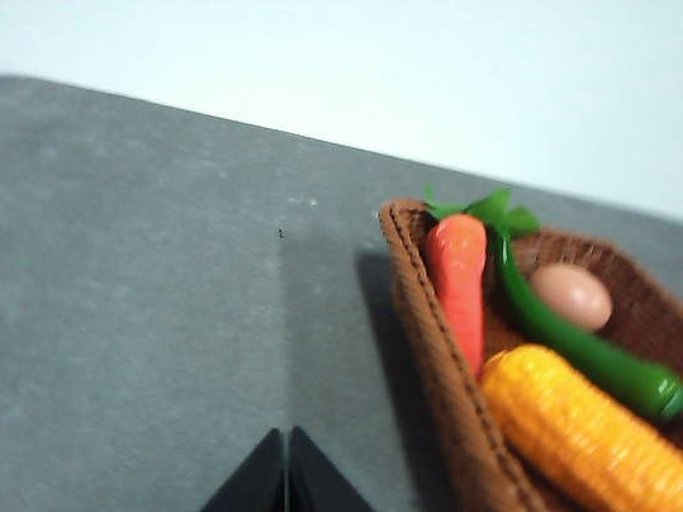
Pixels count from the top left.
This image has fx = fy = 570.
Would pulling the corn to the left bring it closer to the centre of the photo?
Yes.
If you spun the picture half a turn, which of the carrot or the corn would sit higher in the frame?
The corn.
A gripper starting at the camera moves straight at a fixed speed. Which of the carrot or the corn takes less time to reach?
The corn.
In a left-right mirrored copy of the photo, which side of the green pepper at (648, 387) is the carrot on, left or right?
Right.
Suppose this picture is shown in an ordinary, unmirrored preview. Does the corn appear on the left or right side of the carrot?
Right.
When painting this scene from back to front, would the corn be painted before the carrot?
No.
